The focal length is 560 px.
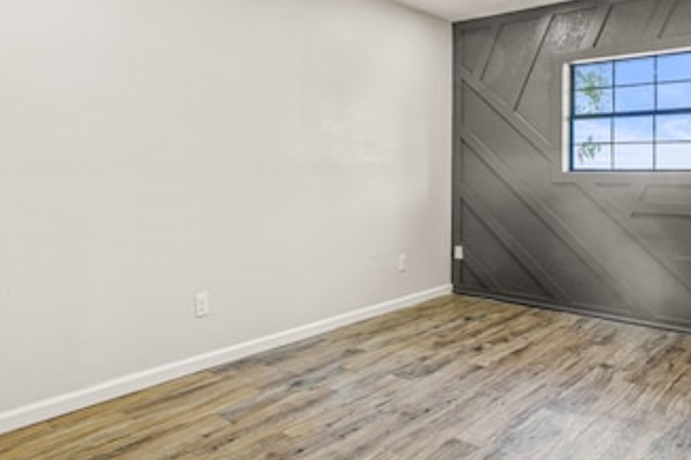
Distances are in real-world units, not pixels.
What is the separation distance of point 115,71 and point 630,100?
396 centimetres

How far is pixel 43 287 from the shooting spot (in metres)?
2.61

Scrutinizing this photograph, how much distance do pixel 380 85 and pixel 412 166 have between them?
81 centimetres

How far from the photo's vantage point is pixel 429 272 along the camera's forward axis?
17.4 ft

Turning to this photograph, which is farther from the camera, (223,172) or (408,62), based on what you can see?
(408,62)

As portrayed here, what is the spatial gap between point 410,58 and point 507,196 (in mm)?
1500

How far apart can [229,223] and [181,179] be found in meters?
0.45

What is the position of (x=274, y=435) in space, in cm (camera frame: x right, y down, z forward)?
(-33, 89, 262)

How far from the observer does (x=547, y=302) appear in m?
5.06

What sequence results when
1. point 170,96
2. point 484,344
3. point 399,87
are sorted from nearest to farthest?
point 170,96, point 484,344, point 399,87

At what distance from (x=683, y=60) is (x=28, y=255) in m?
4.66

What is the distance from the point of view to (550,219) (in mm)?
4952

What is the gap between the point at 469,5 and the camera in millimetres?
4779

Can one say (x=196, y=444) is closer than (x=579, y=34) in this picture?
Yes

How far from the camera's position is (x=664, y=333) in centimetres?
447

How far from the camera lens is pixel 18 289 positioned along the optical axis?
2523 mm

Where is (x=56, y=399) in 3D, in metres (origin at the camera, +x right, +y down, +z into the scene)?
(-1.41, 0.80, 2.71)

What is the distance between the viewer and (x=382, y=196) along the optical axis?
4.71 meters

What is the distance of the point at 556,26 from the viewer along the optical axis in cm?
479

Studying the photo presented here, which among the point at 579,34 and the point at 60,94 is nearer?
the point at 60,94

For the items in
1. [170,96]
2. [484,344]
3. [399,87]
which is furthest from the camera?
[399,87]

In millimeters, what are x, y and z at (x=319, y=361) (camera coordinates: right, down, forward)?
(-185, 779, 3587)

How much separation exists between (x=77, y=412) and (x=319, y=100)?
249 cm
